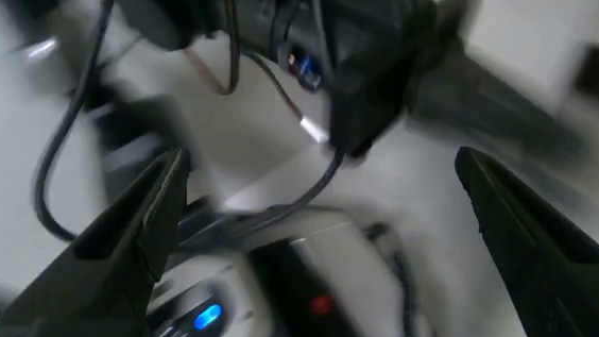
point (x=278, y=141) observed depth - 35.5 in.
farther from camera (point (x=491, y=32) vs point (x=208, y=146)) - Point (x=208, y=146).
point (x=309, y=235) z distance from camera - 23.6 in.
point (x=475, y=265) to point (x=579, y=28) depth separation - 12.3 in.
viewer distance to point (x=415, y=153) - 35.7 in.
